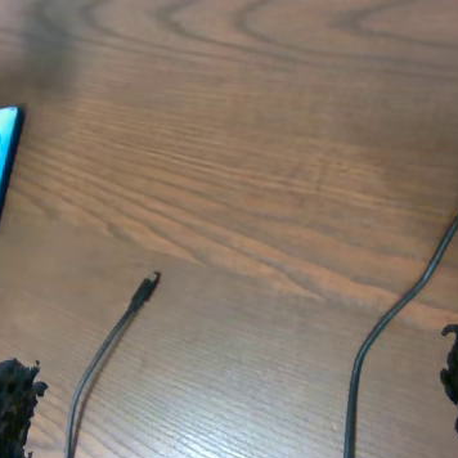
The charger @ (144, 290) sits 10.5 in from the gripper's fingertips.
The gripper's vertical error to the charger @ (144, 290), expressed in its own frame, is 4.8 in down.
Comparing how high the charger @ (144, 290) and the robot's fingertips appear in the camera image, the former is higher.
